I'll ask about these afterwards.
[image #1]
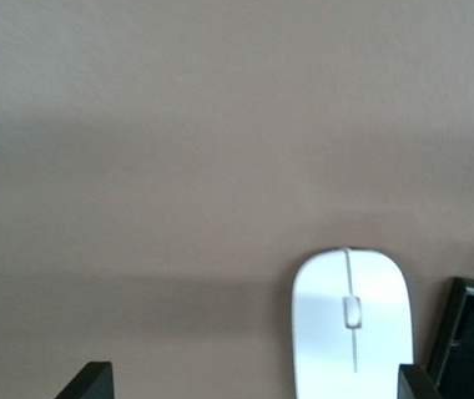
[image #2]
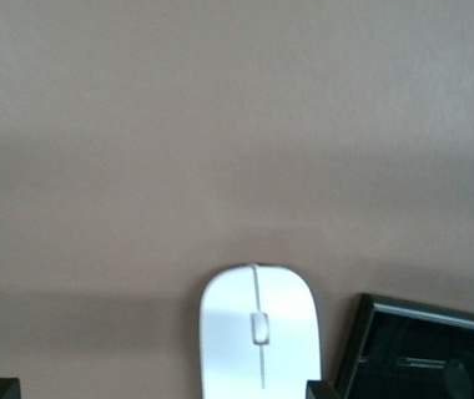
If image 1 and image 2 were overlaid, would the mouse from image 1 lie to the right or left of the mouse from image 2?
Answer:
right
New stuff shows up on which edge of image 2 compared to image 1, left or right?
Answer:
right
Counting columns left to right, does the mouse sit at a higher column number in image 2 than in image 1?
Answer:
no
